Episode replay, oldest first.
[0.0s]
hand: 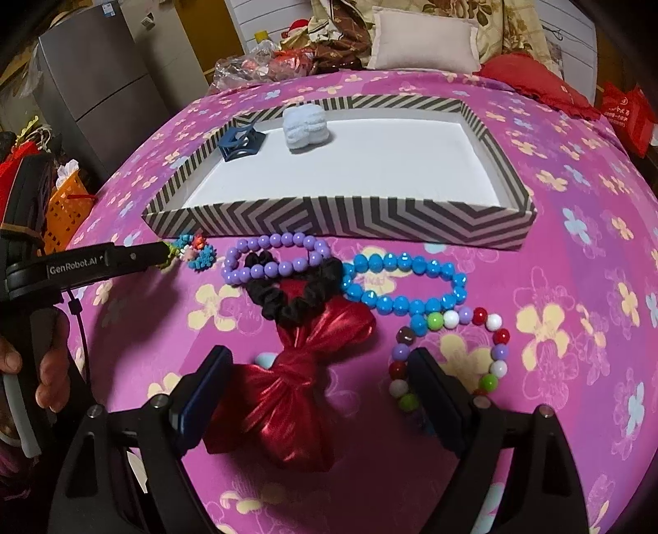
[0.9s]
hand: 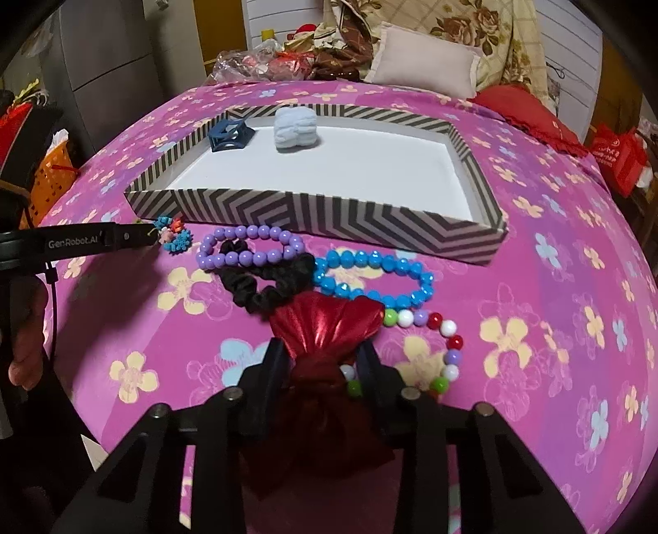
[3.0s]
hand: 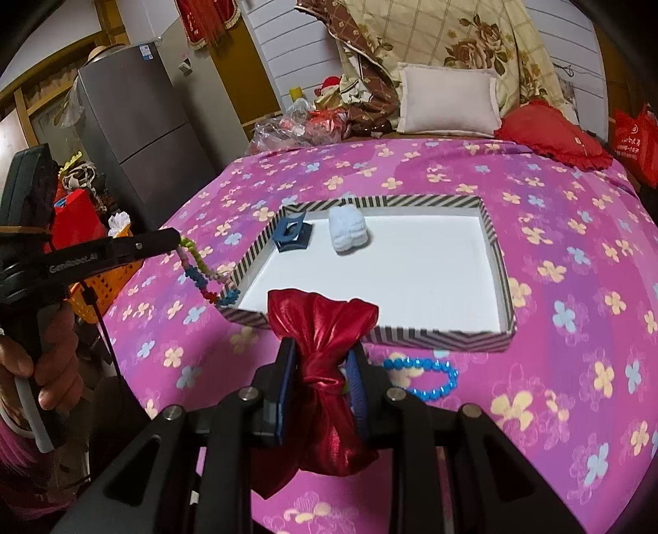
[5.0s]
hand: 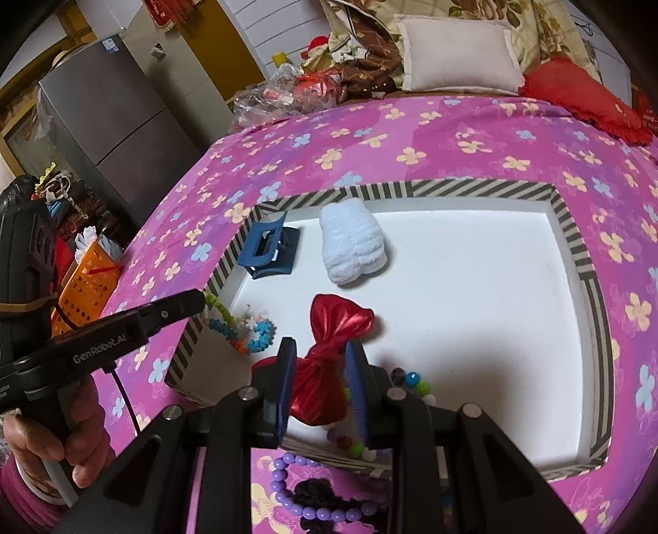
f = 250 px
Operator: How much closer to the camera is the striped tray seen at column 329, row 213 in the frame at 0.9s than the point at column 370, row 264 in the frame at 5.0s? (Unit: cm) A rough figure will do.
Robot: 3 centimeters
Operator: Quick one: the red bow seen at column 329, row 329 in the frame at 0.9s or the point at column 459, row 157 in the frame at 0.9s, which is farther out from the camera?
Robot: the point at column 459, row 157 in the frame at 0.9s
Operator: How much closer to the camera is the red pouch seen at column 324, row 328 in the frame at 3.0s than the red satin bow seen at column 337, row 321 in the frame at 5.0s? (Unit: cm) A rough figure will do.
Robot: 3 centimeters
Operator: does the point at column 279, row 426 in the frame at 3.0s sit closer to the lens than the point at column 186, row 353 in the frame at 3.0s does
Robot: yes
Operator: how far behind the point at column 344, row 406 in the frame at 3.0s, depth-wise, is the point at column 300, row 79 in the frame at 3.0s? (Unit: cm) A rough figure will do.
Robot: around 90 centimeters
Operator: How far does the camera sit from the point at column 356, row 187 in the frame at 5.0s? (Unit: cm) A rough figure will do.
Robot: around 23 centimeters
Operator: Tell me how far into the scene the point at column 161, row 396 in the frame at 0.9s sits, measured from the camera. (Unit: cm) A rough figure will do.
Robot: around 11 centimeters
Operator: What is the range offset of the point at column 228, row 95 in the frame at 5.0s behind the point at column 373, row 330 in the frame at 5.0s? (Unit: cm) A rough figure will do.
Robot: around 88 centimeters
